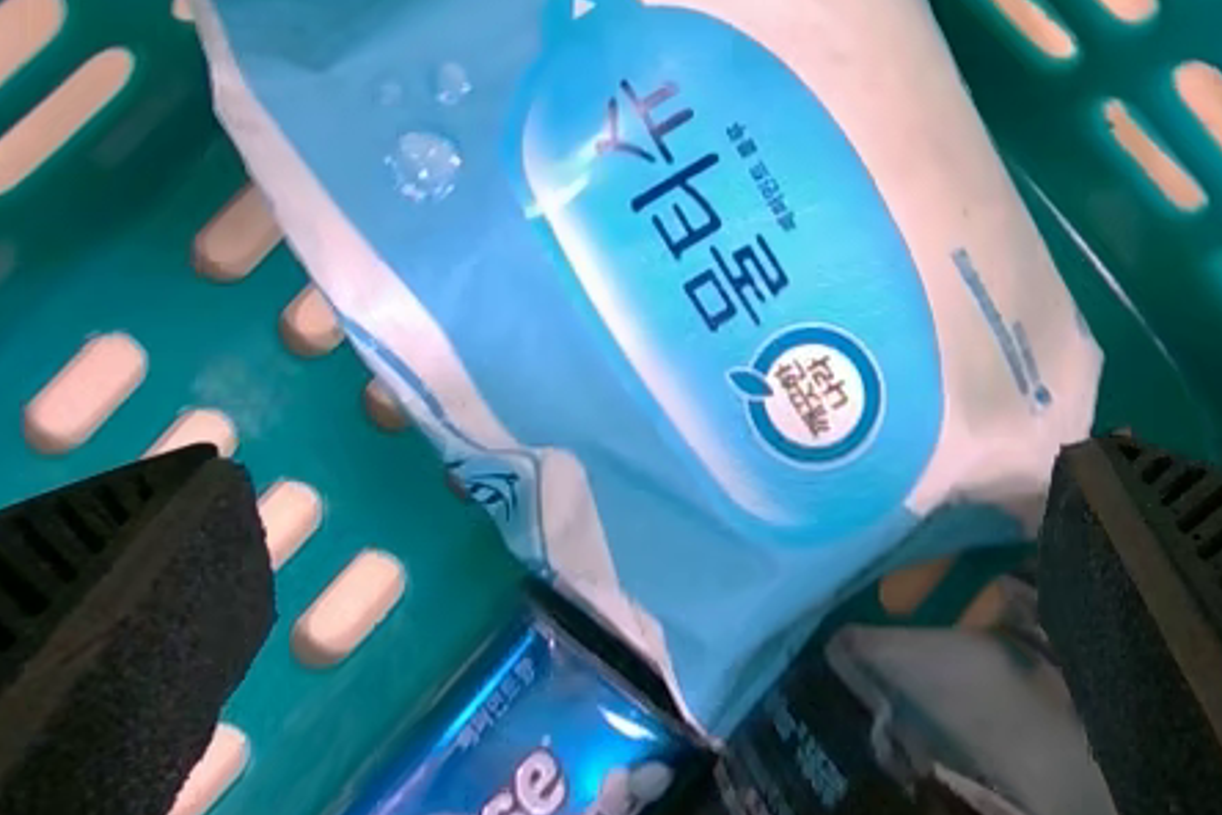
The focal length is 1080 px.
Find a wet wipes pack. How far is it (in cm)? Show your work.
Pixel: (615, 144)
Endpoints: (388, 387), (952, 64)
Size in the image = sqrt((952 - 388)^2 + (387 - 64)^2) = 650 px
Physical size: about 9.2 cm
Depth = focal length * physical size / size in the image = 1080 * 9.2 / 650 = 15.3 cm
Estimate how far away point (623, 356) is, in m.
0.146
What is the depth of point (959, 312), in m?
0.154
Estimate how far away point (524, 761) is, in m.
0.162
